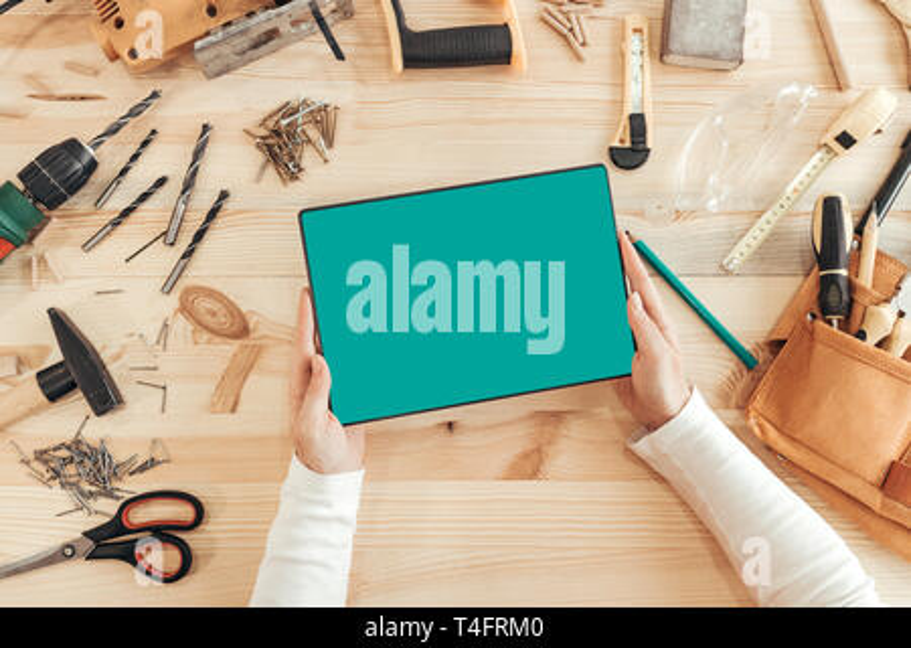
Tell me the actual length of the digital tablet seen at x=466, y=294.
0.256 m

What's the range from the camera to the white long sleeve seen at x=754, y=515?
0.556 m

